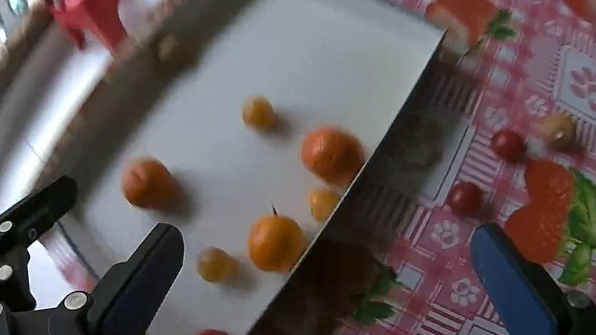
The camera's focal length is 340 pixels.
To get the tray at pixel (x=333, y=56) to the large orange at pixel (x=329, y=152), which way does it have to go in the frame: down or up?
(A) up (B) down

B

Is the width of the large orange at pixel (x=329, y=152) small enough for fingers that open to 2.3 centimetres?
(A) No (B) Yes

A

